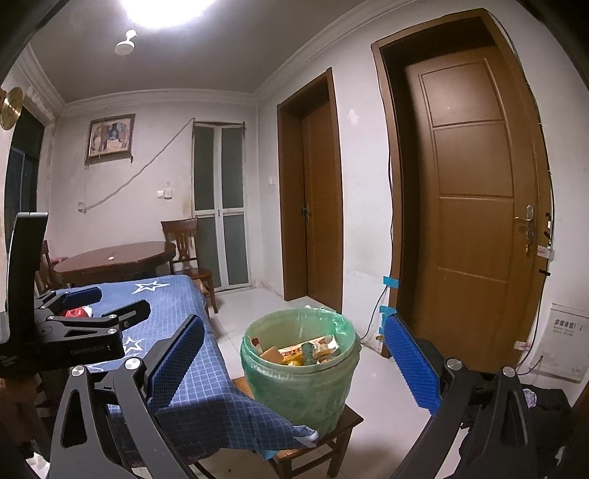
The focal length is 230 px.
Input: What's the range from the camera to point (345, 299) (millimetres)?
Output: Approximately 1660 mm.
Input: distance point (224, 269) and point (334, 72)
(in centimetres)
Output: Approximately 245.0 cm.
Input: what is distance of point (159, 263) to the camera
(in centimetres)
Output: Approximately 134.3 cm.
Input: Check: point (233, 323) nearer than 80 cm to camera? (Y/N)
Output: N.
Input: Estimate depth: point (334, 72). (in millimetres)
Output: Approximately 1365 mm.
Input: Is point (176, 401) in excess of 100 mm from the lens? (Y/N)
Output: Y.
